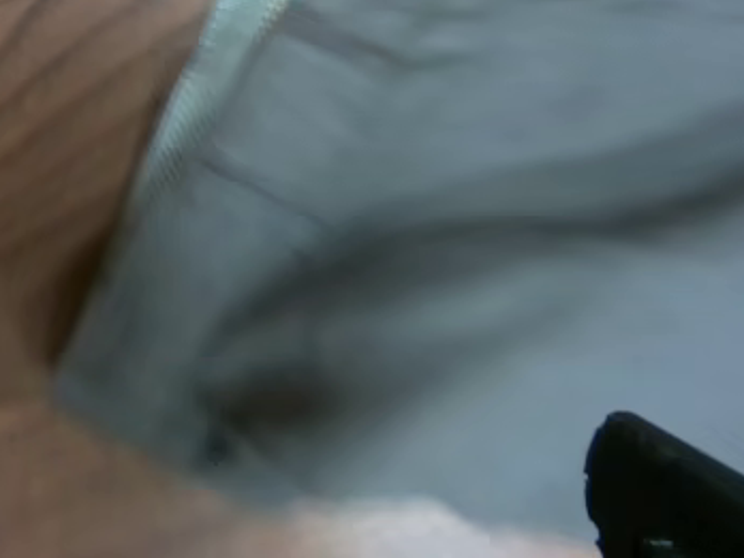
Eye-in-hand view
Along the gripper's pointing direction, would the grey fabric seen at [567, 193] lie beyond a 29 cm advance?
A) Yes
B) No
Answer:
B)
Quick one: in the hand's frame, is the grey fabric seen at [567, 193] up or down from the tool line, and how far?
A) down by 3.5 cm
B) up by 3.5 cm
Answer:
A)
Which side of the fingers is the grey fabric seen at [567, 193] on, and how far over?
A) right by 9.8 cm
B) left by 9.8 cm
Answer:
A)
